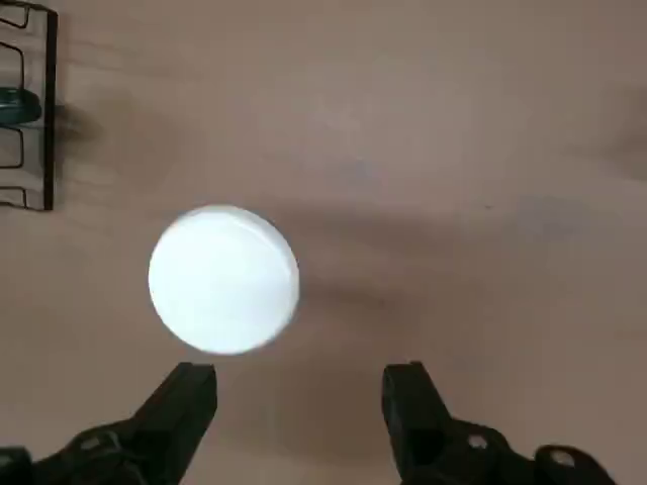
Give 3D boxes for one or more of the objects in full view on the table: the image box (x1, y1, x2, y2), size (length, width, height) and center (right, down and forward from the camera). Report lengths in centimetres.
white round lid: [149, 206, 299, 355], [16.8, 16.7, 3.9], [-11.3, 4.5, 45.3] cm

